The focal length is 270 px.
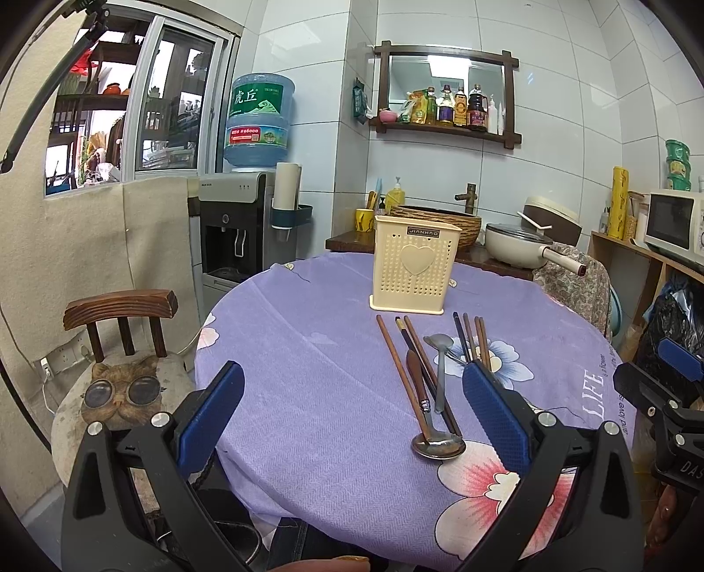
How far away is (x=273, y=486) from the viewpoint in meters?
0.15

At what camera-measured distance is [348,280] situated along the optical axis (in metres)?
0.58

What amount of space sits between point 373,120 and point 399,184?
36.2 centimetres

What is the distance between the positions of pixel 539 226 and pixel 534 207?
21.0 cm

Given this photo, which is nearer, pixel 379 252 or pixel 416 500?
pixel 416 500

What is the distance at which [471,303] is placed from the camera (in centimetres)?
50.7

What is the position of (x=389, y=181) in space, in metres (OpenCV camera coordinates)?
(0.193, -0.531, 1.321)

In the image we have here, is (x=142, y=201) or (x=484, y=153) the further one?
(x=484, y=153)

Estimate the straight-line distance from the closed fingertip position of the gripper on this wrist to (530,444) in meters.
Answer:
0.09

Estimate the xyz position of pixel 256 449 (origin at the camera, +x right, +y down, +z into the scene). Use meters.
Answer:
(-0.079, 0.137, 0.184)

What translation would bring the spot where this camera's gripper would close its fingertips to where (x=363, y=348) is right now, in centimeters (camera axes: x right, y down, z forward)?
(1.6, 5.0, 21.8)

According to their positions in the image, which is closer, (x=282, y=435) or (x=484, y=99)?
(x=282, y=435)

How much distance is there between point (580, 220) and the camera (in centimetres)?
101.3

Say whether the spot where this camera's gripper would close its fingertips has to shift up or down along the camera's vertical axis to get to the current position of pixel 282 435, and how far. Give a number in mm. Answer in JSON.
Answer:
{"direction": "down", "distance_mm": 97}

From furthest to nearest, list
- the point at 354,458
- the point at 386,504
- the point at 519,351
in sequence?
the point at 519,351, the point at 354,458, the point at 386,504

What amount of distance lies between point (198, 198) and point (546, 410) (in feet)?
3.87

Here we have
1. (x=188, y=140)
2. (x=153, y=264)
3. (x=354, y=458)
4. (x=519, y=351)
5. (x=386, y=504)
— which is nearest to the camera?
(x=386, y=504)

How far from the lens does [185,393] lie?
348 millimetres

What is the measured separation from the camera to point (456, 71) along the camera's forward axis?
1003mm

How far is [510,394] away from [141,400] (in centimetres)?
47.4

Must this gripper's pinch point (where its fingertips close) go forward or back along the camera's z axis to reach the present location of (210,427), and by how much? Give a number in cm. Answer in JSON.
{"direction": "back", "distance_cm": 5.8}

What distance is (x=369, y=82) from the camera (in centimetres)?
111.5

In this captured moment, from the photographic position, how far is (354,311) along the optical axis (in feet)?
1.47

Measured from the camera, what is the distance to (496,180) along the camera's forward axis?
1132 mm

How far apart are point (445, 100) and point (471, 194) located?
0.48 meters

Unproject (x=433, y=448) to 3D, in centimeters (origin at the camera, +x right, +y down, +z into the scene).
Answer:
(6.6, 13.2, 18.3)

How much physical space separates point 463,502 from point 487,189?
4.392 feet
